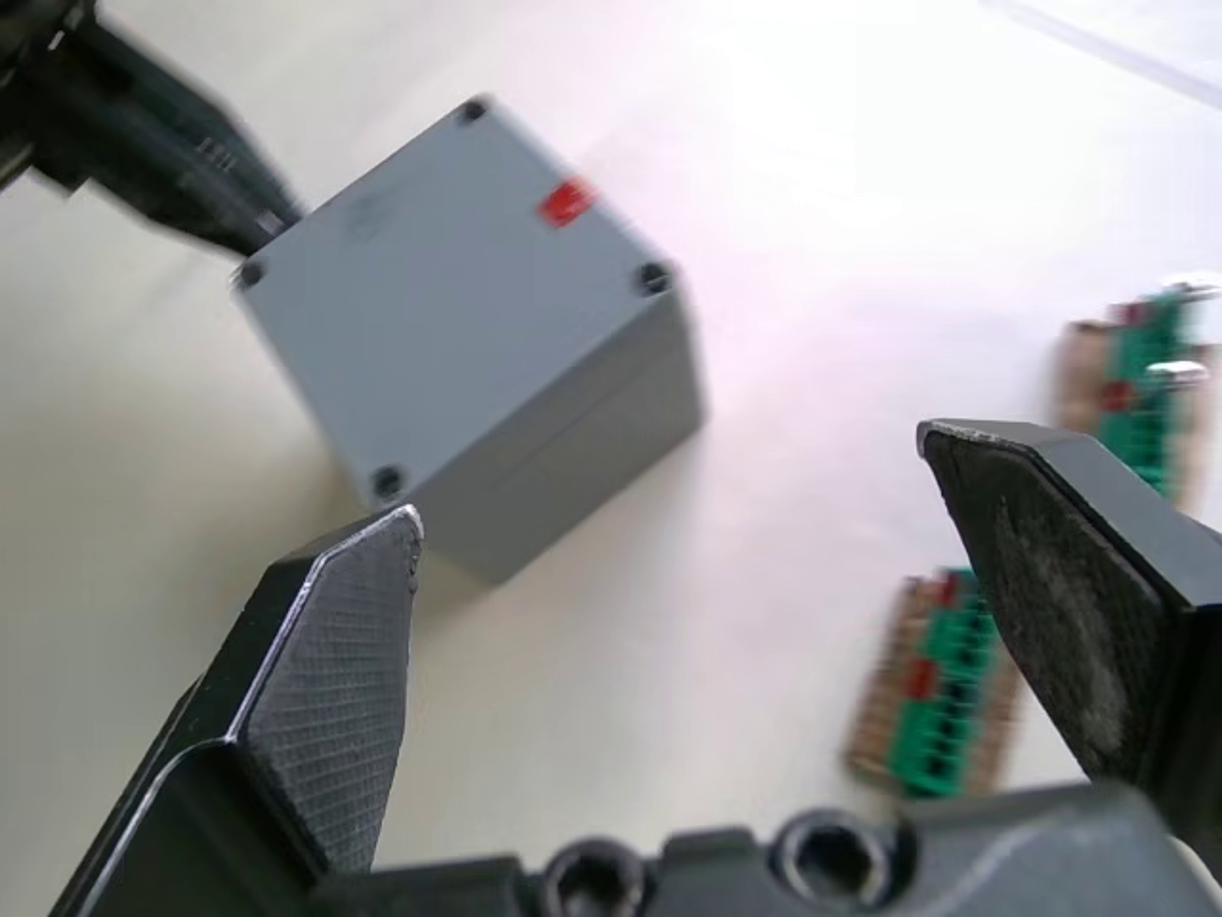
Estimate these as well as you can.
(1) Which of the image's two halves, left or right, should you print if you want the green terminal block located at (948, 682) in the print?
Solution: Right.
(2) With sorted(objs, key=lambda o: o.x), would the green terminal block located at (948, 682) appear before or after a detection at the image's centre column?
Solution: After.
